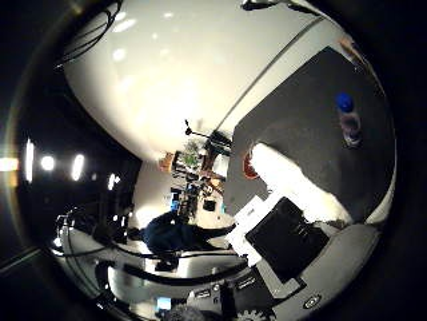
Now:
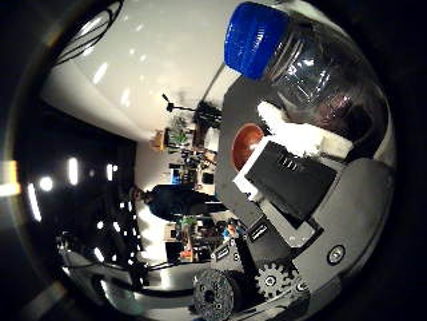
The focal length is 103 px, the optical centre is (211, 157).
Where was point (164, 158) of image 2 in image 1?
[167, 181]
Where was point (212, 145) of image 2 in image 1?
[221, 168]
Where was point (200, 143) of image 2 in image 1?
[209, 167]
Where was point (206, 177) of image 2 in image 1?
[207, 204]
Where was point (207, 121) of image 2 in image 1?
[217, 148]
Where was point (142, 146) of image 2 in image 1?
[147, 166]
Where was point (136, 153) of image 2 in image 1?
[140, 172]
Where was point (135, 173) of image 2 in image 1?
[135, 191]
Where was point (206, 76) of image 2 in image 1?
[222, 110]
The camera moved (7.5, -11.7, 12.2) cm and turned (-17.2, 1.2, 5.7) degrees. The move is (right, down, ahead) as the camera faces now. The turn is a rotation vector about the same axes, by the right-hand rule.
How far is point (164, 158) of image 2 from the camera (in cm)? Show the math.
Same point in image 1: (167, 181)
Lens distortion: small
Without the rotation = (167, 181) rotated by (17.2, -1.2, -5.7) degrees = (167, 154)
Parallax in y = 154 - 158 = -4 px, too small to triangulate
Depth ≈ 575.1 cm
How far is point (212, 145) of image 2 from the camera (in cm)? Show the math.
Same point in image 1: (221, 168)
Lens distortion: small
Without the rotation = (221, 168) rotated by (17.2, -1.2, -5.7) degrees = (218, 136)
Parallax in y = 136 - 145 = -9 px, too small to triangulate
Depth ≈ 125.7 cm
